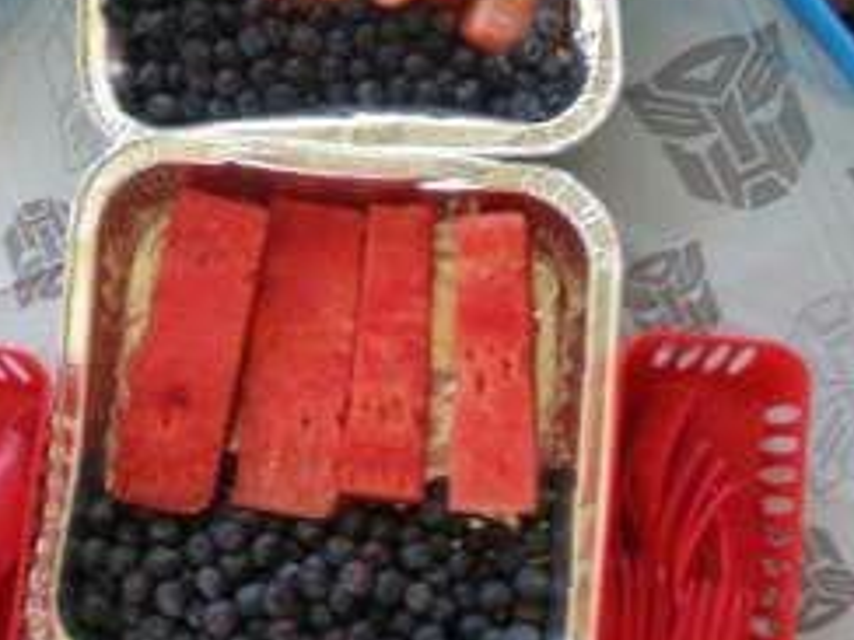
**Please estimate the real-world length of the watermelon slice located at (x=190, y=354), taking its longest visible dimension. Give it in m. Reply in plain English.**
0.117 m.

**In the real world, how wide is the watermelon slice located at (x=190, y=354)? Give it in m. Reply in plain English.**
About 0.037 m.

